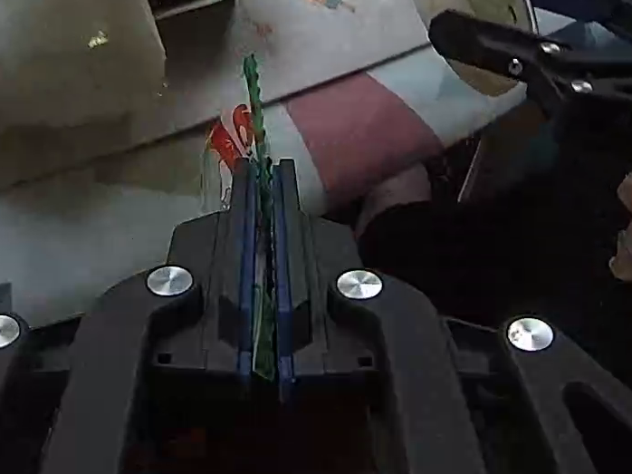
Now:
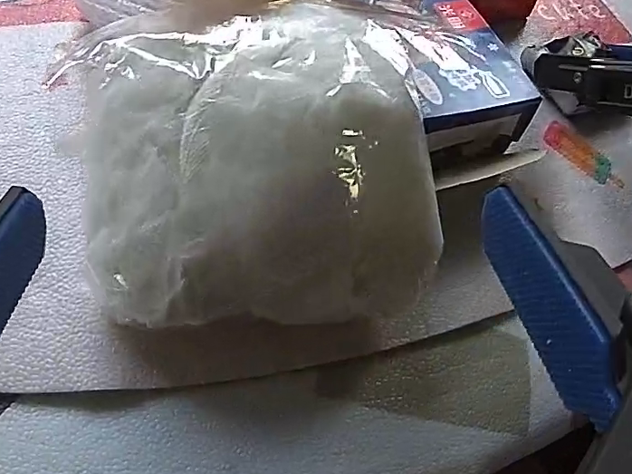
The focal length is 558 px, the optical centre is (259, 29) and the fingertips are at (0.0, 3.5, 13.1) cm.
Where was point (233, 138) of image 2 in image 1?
out of view
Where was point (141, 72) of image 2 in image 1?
out of view
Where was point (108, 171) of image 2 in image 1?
out of view
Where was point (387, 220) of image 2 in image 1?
[111, 33]
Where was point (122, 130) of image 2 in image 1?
out of view
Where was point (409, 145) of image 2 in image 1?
out of view
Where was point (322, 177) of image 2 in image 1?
[56, 6]
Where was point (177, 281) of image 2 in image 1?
out of view
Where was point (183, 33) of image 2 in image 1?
out of view
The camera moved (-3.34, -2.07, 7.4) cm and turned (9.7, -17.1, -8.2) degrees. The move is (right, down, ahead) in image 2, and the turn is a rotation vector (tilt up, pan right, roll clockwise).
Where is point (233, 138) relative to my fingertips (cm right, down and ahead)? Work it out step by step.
In image 1: out of view, so can't triangulate
Estimated depth ≈ 14.9 cm
Right of the camera = (x - centre x) × depth / focal length = (233 - 259) × 14.9 / 558 = -0.7 cm
Down from the camera = (y - centre y) × depth / focal length = (138 - 29) × 14.9 / 558 = 2.9 cm
From the fingertips = (right, down, depth) - fingertips = (-0.7, 2.9, 14.9) - (0.0, 3.5, 13.1) = (-0.7, -0.6, 1.8) cm
Between the fingers? no
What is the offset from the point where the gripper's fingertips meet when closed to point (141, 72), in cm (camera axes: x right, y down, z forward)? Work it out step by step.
In image 1: out of view, so can't triangulate
Estimated depth ≈ 16.1 cm
Right of the camera = (x - centre x) × depth / focal length = (141 - 259) × 16.1 / 558 = -3.4 cm
Down from the camera = (y - centre y) × depth / focal length = (72 - 29) × 16.1 / 558 = 1.2 cm
From the fingertips = (right, down, depth) - fingertips = (-3.4, 1.2, 16.1) - (0.0, 3.5, 13.1) = (-3.4, -2.3, 3.0) cm
Between the fingers? no
